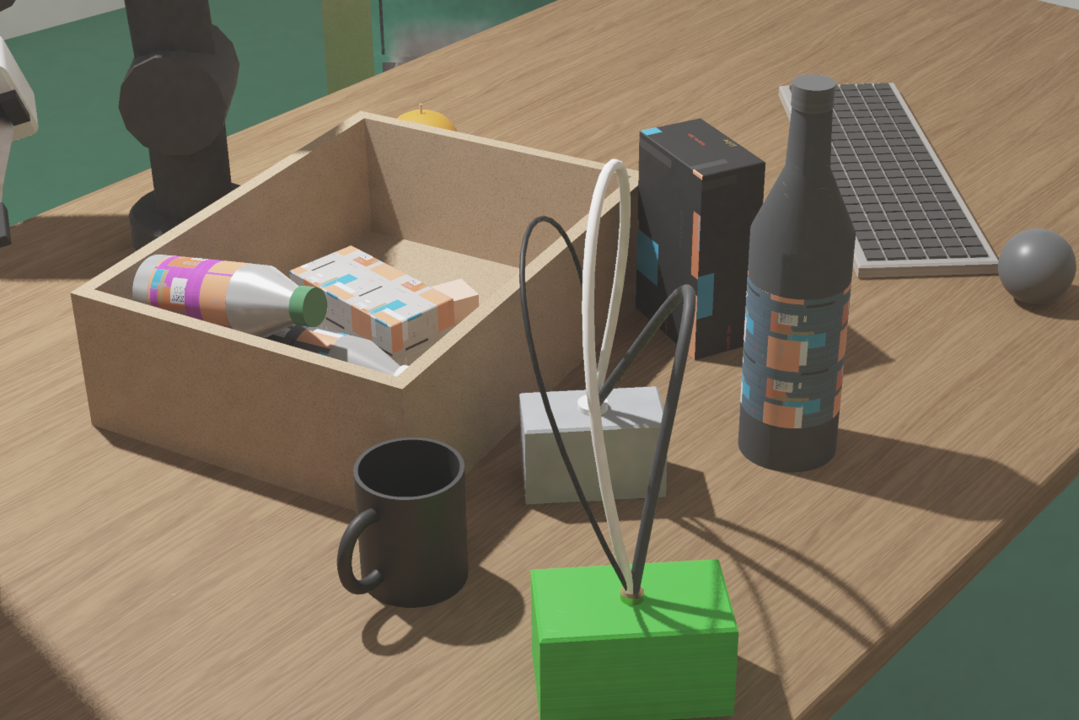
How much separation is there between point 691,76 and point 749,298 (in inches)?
31.06

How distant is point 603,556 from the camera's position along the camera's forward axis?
1267mm

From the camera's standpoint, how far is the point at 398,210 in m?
1.679

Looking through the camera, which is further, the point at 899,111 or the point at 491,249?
the point at 899,111

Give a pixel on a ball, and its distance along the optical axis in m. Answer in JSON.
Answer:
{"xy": [1037, 266], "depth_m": 1.537}

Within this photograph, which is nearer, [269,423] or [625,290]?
[269,423]

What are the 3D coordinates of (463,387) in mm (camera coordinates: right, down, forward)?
(-56, 20, 1318)

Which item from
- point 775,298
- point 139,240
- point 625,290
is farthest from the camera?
point 139,240

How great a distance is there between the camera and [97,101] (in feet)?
14.134

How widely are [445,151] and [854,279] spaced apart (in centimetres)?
39.0

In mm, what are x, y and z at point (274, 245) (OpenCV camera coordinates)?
(-233, -101, 1568)

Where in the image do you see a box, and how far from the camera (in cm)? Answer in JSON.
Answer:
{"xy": [696, 229], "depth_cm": 144.2}

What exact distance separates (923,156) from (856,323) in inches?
13.11

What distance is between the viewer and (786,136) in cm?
190.0

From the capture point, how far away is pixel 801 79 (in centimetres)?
123.9

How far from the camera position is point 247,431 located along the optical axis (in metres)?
1.335

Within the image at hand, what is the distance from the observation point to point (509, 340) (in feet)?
4.491

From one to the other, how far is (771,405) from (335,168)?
0.509 m

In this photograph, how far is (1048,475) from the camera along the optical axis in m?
1.350
